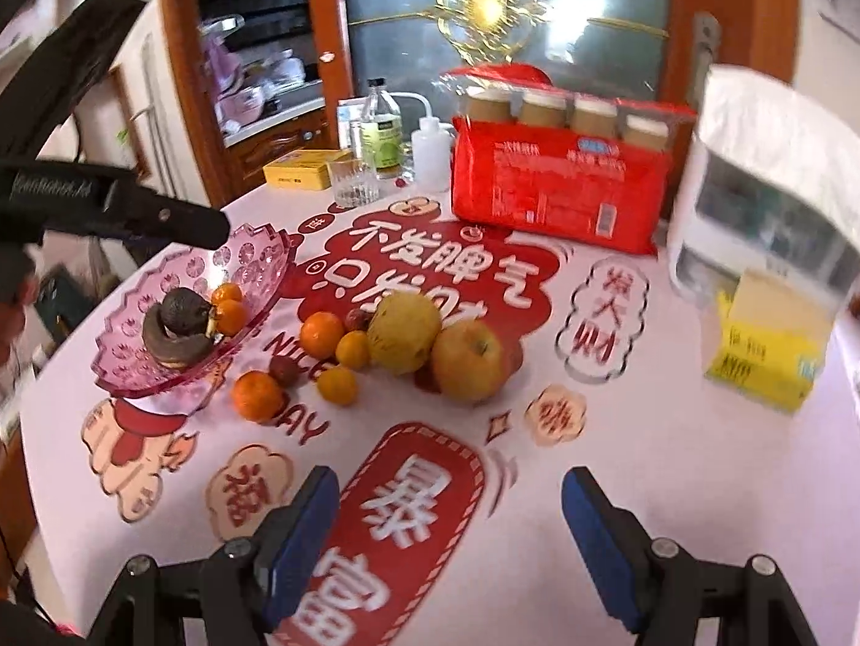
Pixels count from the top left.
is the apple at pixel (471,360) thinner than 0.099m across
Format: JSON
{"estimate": true}
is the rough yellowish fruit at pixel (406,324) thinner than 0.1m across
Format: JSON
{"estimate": true}
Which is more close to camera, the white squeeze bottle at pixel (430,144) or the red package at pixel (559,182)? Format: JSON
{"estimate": "red package"}
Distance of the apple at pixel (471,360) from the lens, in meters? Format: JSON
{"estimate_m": 0.285}
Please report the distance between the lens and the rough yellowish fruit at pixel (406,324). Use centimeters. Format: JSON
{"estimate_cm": 29.8}
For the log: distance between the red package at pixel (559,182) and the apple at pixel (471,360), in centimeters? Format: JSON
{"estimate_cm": 29.4}
